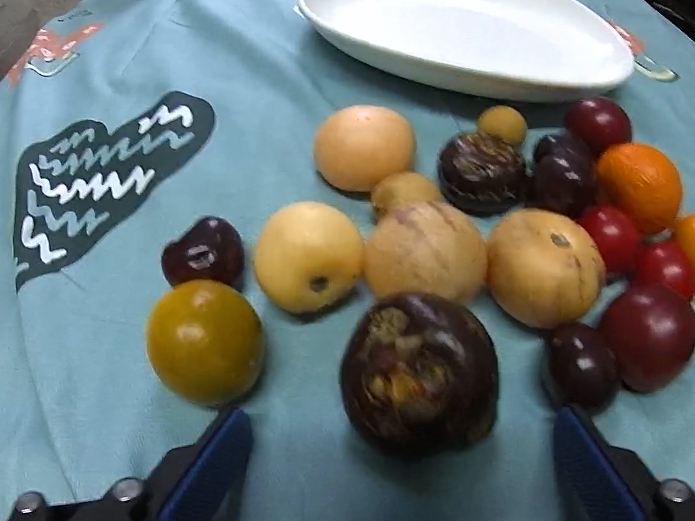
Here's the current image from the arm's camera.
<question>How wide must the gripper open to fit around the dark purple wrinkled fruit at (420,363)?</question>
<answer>0.043 m.</answer>
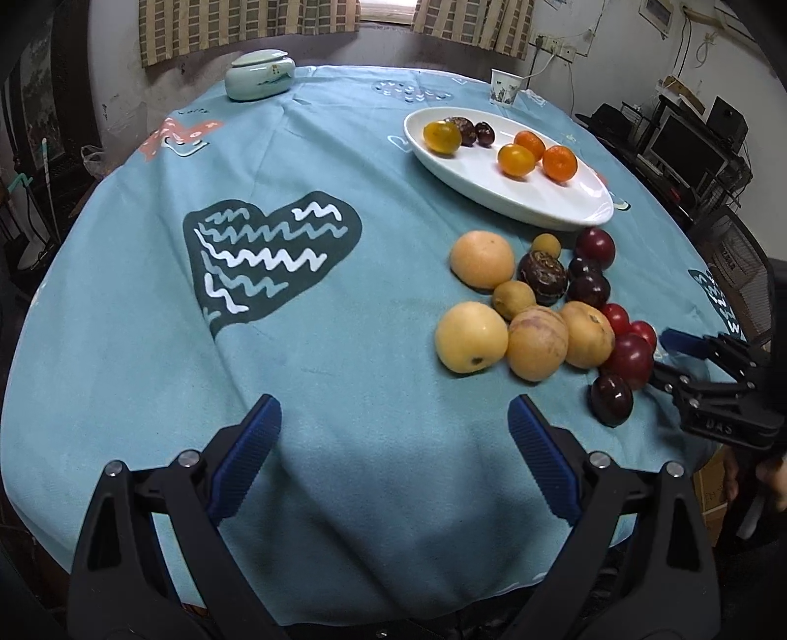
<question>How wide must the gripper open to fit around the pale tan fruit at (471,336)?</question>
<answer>0.039 m.</answer>
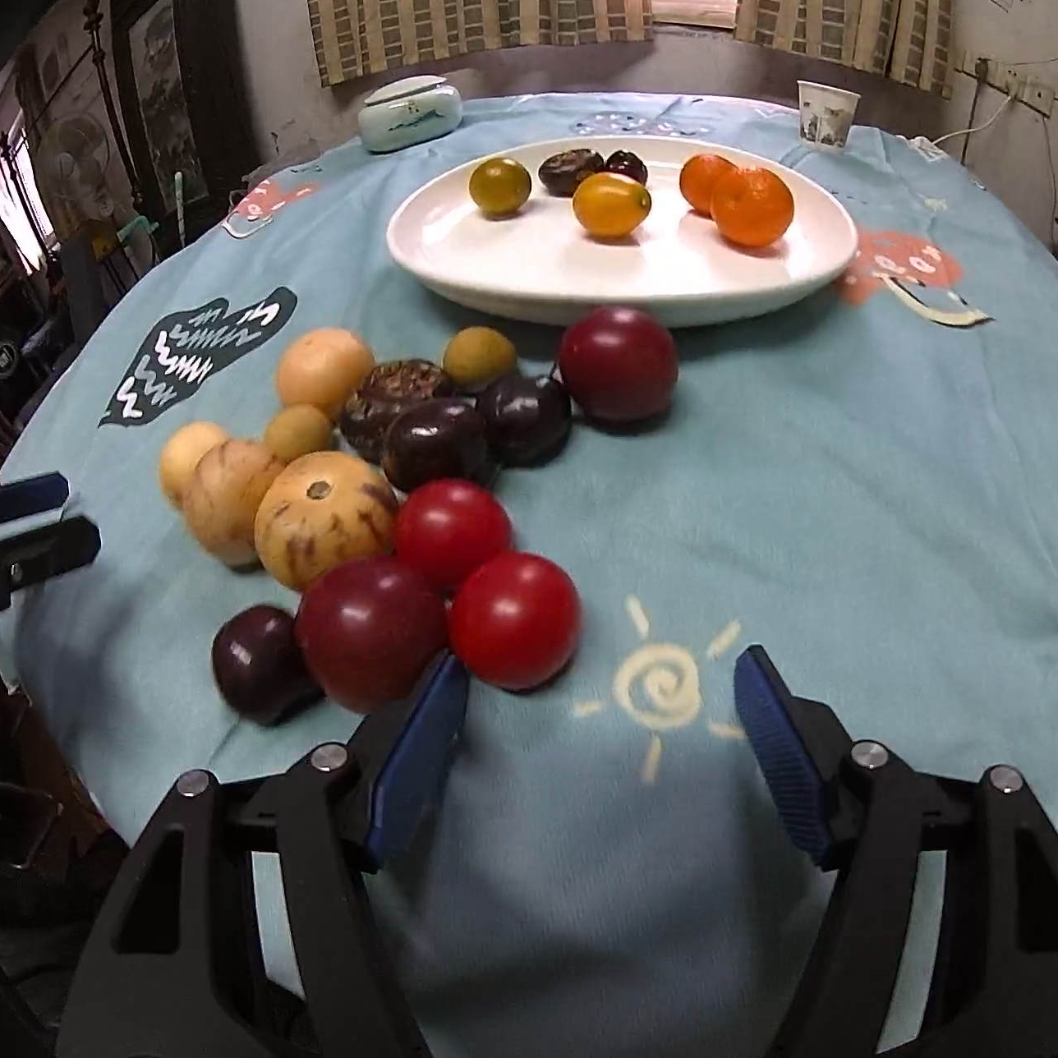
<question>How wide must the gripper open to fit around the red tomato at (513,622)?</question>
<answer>0.032 m.</answer>
